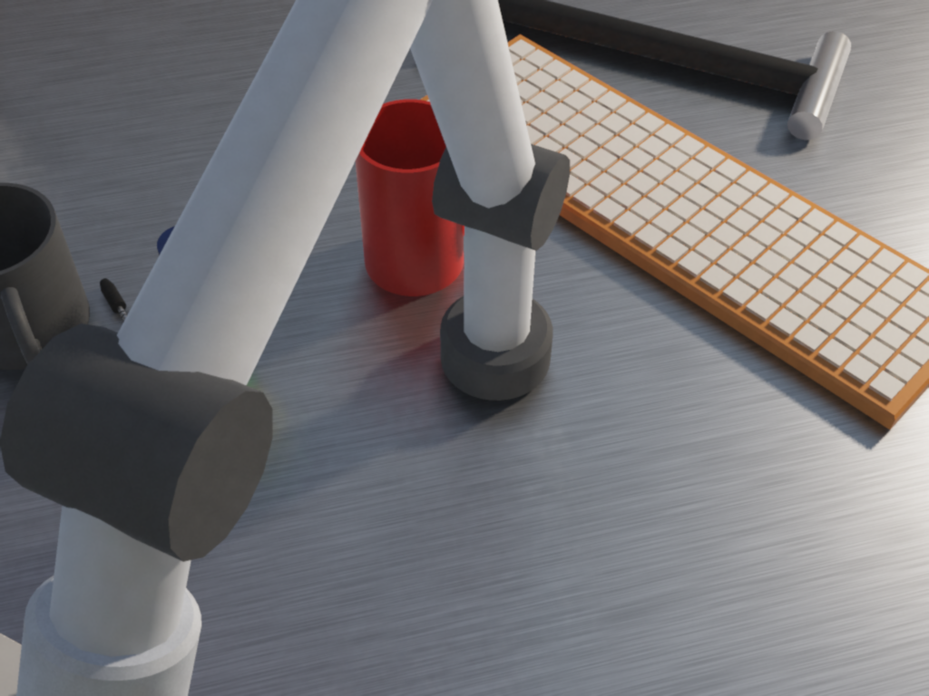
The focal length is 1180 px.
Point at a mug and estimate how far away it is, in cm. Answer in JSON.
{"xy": [404, 204], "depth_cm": 75.1}
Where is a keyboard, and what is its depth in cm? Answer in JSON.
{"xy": [733, 238], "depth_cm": 83.2}
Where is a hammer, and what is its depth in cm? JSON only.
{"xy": [702, 55], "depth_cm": 95.7}
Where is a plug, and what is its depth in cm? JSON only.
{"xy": [112, 297], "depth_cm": 80.4}
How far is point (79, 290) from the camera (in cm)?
78.5
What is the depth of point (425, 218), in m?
0.763
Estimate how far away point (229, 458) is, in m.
0.355
